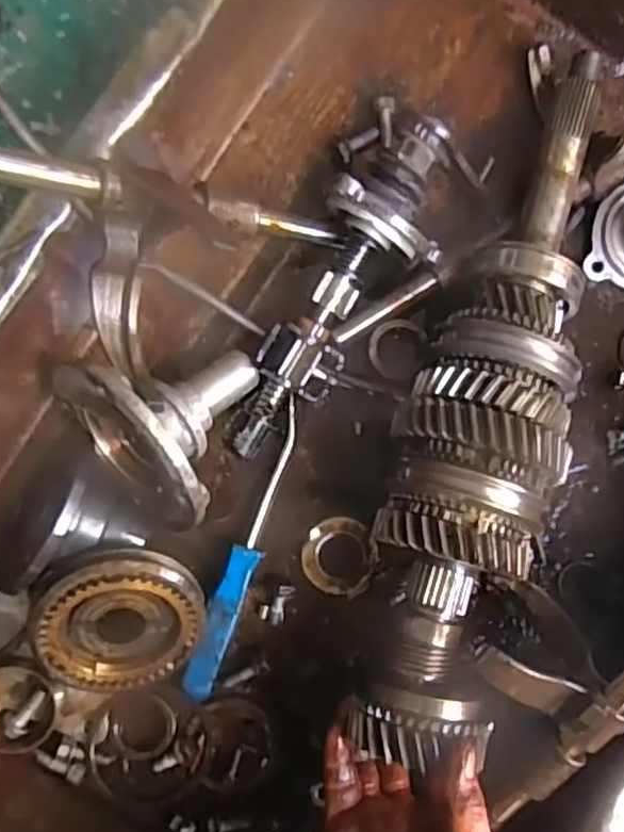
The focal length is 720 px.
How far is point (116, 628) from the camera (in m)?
0.41
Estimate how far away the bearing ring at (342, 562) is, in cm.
47.2
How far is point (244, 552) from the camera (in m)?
0.45
